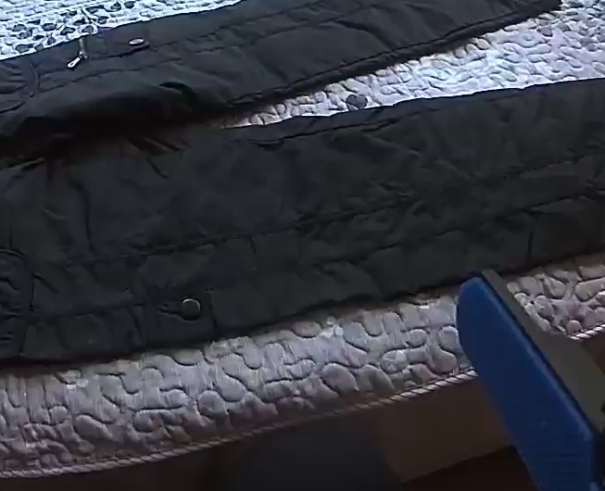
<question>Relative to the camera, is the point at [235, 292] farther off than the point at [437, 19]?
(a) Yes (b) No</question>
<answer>b</answer>
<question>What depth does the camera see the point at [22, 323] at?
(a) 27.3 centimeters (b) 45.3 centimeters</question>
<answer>b</answer>
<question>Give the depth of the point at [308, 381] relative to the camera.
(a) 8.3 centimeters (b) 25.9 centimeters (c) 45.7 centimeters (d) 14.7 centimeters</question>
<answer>c</answer>
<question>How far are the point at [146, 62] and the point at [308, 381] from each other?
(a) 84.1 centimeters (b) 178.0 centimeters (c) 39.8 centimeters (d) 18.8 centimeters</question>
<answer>c</answer>
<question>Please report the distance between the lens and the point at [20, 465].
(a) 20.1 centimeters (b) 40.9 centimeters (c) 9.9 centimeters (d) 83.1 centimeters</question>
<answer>b</answer>
